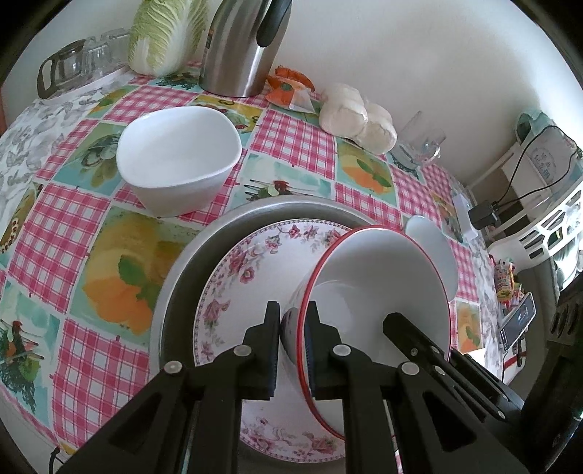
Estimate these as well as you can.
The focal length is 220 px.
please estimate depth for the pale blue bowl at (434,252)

26.0cm.

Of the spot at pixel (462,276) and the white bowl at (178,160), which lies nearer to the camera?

The white bowl at (178,160).

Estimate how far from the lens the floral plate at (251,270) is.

15.7cm.

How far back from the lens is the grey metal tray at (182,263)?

12.2cm.

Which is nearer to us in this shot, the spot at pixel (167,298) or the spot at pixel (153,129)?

The spot at pixel (167,298).

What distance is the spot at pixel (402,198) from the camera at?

34.0cm.

